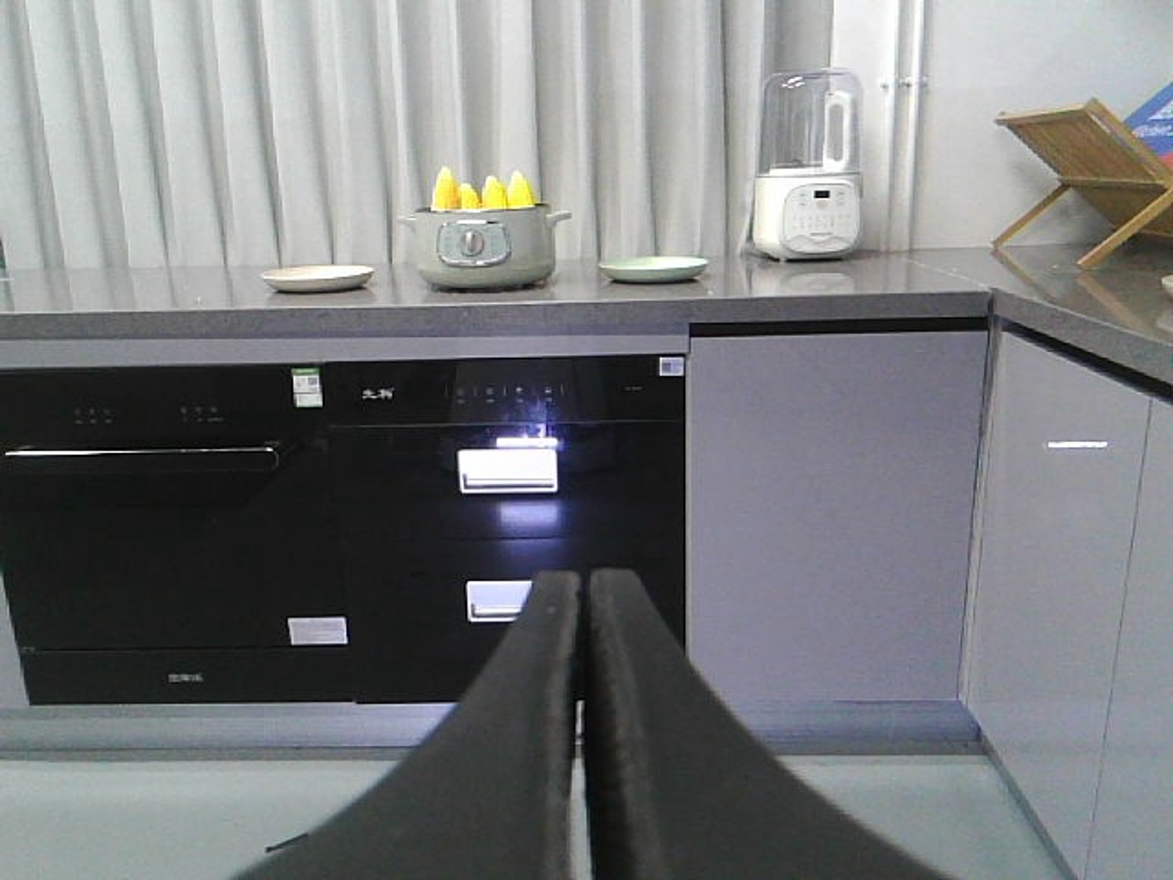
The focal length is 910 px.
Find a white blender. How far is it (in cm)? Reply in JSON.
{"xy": [809, 191], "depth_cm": 177.3}
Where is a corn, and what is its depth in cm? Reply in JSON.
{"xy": [519, 197], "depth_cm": 163.3}
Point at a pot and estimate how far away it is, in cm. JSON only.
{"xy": [495, 246], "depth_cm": 149.6}
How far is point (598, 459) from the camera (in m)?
1.50
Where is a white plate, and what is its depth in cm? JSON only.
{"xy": [295, 279], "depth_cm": 157.1}
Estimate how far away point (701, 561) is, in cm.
154.5
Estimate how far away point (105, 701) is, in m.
1.65
